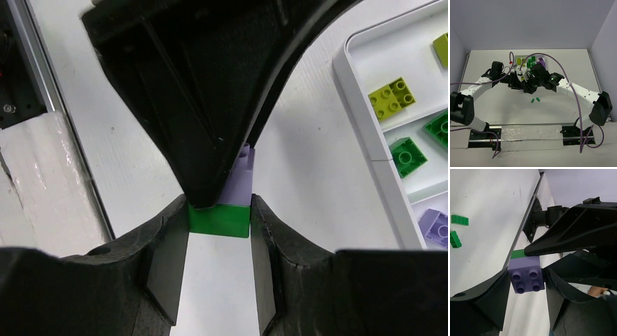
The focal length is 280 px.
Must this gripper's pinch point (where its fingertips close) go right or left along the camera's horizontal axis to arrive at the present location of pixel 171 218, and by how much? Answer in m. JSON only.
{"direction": "left", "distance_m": 0.017}

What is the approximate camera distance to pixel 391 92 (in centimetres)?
29.0

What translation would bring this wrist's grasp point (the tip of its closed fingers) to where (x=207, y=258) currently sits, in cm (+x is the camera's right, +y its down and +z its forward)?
(-2.1, 9.4, 18.6)

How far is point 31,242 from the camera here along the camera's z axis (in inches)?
14.09

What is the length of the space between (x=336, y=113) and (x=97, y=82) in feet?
0.97

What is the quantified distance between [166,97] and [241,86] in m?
0.03

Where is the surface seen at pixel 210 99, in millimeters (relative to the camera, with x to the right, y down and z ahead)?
(-7, -25, 101)

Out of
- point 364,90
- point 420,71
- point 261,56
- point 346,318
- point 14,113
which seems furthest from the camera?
point 14,113

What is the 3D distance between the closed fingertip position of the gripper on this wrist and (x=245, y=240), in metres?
0.20

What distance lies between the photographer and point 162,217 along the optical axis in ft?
0.35

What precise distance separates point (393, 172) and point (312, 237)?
4.51 inches

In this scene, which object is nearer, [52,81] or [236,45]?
[236,45]

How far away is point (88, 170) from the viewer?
1.146 ft

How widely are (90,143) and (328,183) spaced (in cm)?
29.8

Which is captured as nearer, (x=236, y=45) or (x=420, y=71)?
(x=236, y=45)

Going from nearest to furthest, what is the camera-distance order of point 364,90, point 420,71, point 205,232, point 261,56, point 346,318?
point 346,318
point 261,56
point 205,232
point 364,90
point 420,71

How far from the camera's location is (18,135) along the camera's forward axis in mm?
349

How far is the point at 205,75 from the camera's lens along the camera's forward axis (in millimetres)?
98

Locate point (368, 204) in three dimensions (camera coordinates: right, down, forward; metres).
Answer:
(0.161, 0.044, 0.318)

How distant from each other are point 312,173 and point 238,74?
25.0 cm

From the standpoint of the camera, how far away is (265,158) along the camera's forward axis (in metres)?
0.33

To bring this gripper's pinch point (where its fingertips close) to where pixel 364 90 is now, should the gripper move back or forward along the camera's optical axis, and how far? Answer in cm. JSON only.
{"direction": "forward", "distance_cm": 12.5}

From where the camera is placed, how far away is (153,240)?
0.276 feet

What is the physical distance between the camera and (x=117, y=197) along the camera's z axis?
13.56 inches

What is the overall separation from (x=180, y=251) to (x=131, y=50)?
82 millimetres

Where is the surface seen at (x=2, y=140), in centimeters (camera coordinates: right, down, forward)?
(-29.3, -3.3, 35.2)

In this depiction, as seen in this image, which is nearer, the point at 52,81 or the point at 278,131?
the point at 278,131
